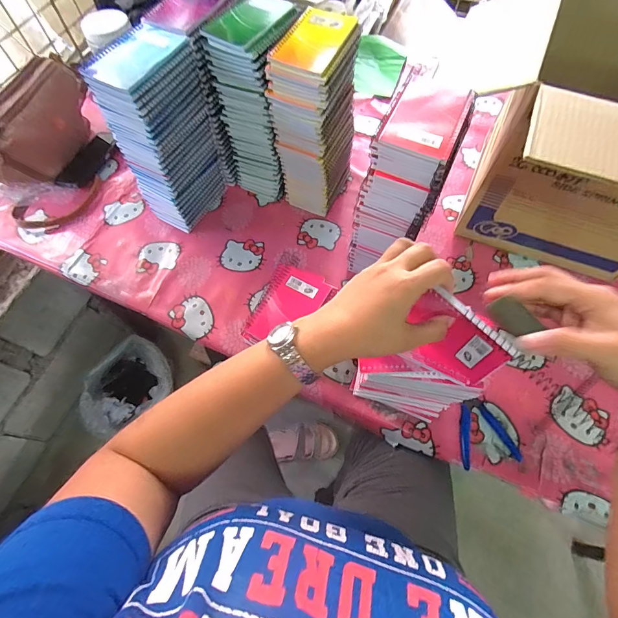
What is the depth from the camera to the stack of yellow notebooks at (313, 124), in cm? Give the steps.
Edges: (315, 8), (302, 209)
Physical size across the line of sight ≈ 35.2 cm
Size in pixels = √((315 - 302)² + (209 - 8)²) = 201 px
Focal length ≈ 360 px
Distance = focal length × physical size / size in pixels = 360 × 35.2 / 201 = 63.0 cm
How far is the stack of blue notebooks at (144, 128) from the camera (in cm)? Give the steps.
Edges: (125, 34), (212, 211)
Physical size across the line of sight ≈ 33.8 cm
Size in pixels = √((212 - 125)² + (211 - 34)²) = 197 px
Distance = focal length × physical size / size in pixels = 360 × 33.8 / 197 = 61.8 cm
